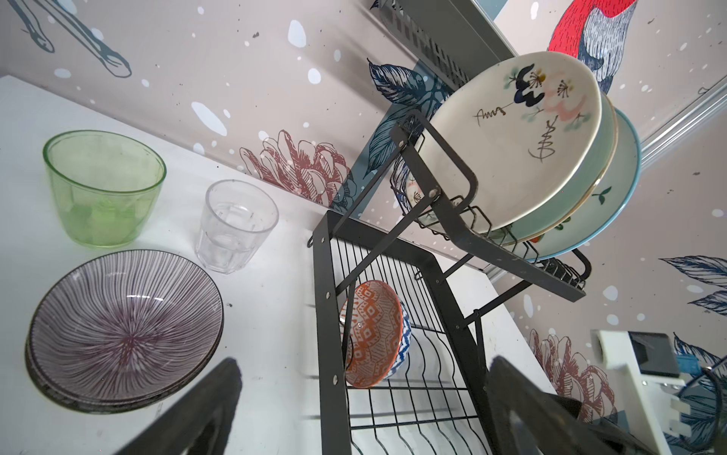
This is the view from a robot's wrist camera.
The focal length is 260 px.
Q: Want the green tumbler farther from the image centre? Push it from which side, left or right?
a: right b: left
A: a
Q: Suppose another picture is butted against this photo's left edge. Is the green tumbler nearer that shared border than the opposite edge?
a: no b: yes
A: b
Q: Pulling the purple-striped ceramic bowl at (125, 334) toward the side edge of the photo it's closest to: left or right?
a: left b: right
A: a
